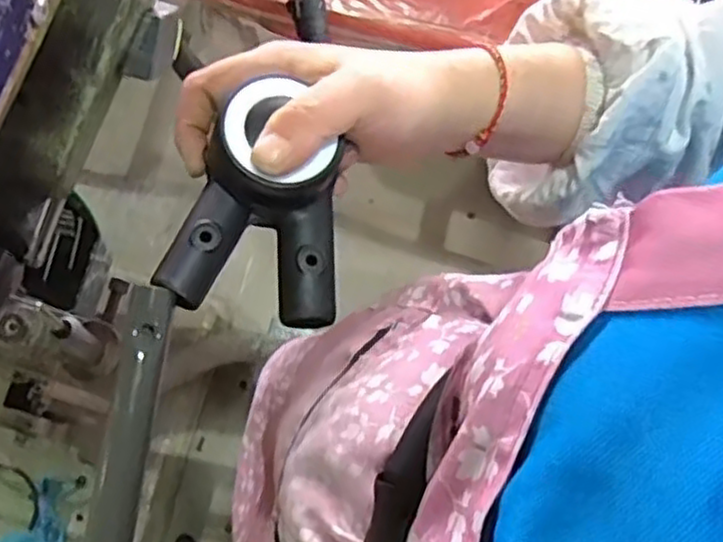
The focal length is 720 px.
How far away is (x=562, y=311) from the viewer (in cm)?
22.9

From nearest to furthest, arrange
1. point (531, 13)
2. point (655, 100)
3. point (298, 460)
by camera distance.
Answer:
point (655, 100) → point (531, 13) → point (298, 460)

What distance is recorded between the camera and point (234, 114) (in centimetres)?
29.3

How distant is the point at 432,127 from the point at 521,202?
3.55 inches

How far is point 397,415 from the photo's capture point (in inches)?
15.78

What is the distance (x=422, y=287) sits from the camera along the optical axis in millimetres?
564

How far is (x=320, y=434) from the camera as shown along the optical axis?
443 millimetres

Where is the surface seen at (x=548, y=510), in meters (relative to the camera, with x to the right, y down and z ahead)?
(0.049, 0.064, 0.203)

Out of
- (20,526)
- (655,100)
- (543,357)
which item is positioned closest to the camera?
(543,357)

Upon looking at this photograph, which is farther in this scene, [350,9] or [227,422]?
[227,422]

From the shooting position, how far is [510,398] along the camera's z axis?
0.747ft

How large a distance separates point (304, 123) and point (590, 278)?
0.120 m

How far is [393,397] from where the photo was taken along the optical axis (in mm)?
413

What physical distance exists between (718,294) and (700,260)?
10 mm

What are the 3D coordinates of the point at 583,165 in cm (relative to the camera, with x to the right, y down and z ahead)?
(10.4, -5.0, 35.7)

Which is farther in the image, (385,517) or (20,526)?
(20,526)

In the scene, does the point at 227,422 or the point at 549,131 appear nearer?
the point at 549,131

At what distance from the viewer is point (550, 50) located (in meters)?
0.357

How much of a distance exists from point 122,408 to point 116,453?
1.8 cm

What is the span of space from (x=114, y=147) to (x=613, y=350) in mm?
1339

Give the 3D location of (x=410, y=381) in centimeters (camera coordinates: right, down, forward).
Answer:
(2.7, 6.2, 41.8)

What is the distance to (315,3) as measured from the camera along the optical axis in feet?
1.959

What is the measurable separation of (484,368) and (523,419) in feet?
0.107
